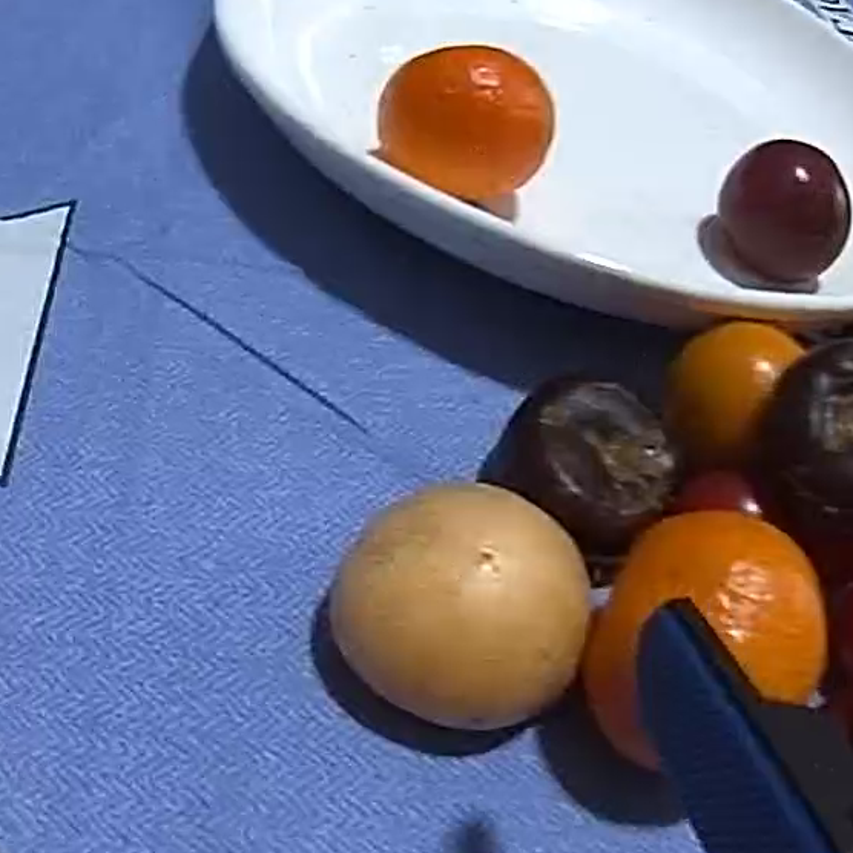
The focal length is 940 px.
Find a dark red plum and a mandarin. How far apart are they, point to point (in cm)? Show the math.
Dark red plum: pixel (784, 207), depth ≈ 22.8 cm
Mandarin: pixel (465, 115), depth ≈ 22.2 cm
Gap in the image plane ≈ 9.2 cm
Depth gap = 22.8 − 22.2 = 0.6 cm
Total distance = √(gap in the image plane² + depth gap²) = √(9.2² + 0.6²) = 9.2 cm
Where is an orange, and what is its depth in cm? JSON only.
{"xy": [738, 599], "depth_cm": 13.7}
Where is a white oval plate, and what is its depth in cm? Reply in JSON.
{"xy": [316, 0], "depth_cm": 31.8}
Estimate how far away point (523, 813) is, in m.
0.15
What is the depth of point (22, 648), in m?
0.17
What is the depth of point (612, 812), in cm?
15.2
